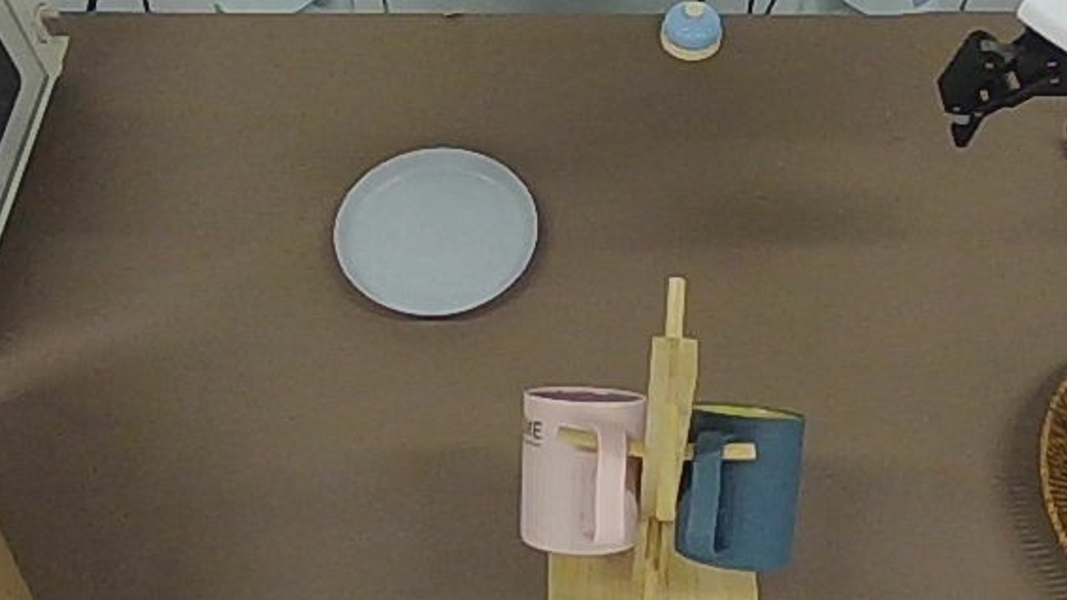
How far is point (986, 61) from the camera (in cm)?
77.3
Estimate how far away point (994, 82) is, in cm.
81.4
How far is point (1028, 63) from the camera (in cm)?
78.0
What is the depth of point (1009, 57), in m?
0.784
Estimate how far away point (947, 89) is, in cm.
82.1
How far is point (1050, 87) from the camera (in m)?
0.789
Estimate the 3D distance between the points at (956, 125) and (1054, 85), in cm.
7.7
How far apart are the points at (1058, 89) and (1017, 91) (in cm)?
3.3
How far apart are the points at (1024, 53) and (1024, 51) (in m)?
0.001
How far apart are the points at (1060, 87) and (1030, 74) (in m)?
0.030
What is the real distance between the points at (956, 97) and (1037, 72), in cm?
5.5
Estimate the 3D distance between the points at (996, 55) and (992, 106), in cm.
4.8
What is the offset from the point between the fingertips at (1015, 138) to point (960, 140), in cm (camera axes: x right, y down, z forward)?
-4.8, 0.3, -2.1
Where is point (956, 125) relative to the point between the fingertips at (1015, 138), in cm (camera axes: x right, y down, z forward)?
-5.3, -0.8, -2.8
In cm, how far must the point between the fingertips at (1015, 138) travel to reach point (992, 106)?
6.9
